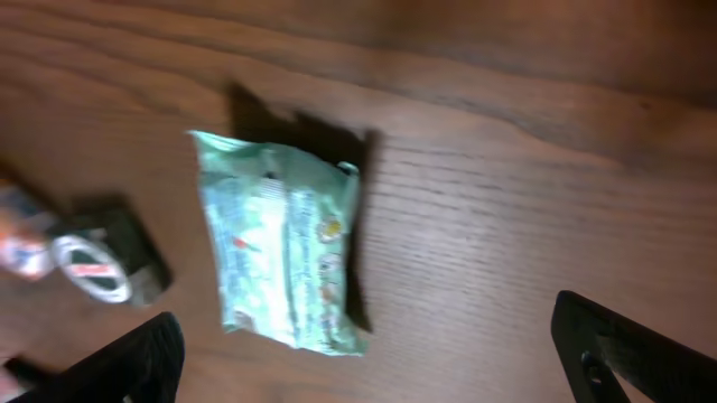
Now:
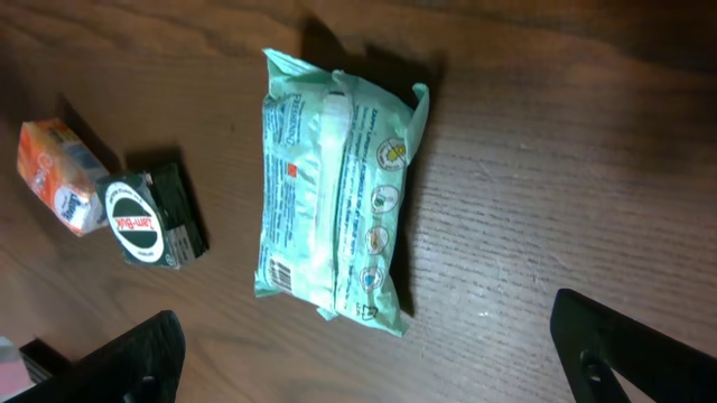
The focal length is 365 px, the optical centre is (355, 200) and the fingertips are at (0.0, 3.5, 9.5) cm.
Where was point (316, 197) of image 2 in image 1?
[266, 264]
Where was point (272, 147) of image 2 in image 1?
[216, 219]
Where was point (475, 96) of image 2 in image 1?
[403, 161]
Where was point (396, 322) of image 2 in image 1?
[355, 347]
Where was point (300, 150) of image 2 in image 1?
[244, 226]
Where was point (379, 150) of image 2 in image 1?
[317, 229]
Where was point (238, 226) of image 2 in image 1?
[199, 262]
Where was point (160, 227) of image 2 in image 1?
[121, 273]
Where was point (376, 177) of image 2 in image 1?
[319, 248]
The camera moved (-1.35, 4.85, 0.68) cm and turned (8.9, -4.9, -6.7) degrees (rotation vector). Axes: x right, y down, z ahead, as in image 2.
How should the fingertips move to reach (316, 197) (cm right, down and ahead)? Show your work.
Same point in image 1: (266, 264)
Lens distortion: small
Without the rotation = (266, 264) rotated by (-8.9, 4.9, 6.7) degrees = (285, 313)
Disparity in y = 313 − 197 = 116 px
Pixels from centre = 313 − 200 = 113 px
Depth = (focal length × move down − pixels from centre × move ahead) ÷ disparity = (365 × 4.85 − 113 × 0.68) ÷ 116 = (1770.25 − 76.84) ÷ 116 = 1693.41 ÷ 116 = 14.6 cm
Right of the camera = (x − centre x) × depth ÷ focal length = (316 − 355) × 14.6 ÷ 365 = -1.6 cm
Down from the camera = (y − centre y) × depth ÷ focal length = (197 − 200) × 14.6 ÷ 365 = -0.1 cm
Offset = (right, down, depth) − fingertips = (-1.6, -0.1, 14.6) − (0.0, 3.5, 9.5) = (-1.6, -3.6, 5.1) cm
Between the fingers? no
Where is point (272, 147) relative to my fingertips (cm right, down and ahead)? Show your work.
Same point in image 1: (216, 219)
Lens distortion: small
Without the rotation = (216, 219) rotated by (-8.9, 4.9, 6.7) degrees = (244, 261)
Disparity in y = 261 − 147 = 114 px
Pixels from centre = 261 − 200 = 61 px
Depth = (focal length × move down − pixels from centre × move ahead) ÷ disparity = (365 × 4.85 − 61 × 0.68) ÷ 114 = (1770.25 − 41.48) ÷ 114 = 1728.77 ÷ 114 = 15.2 cm
Right of the camera = (x − centre x) × depth ÷ focal length = (272 − 355) × 15.2 ÷ 365 = -3.5 cm
Down from the camera = (y − centre y) × depth ÷ focal length = (147 − 200) × 15.2 ÷ 365 = -2.2 cm
Offset = (right, down, depth) − fingertips = (-3.5, -2.2, 15.2) − (0.0, 3.5, 9.5) = (-3.5, -5.7, 5.7) cm
Between the fingers? no
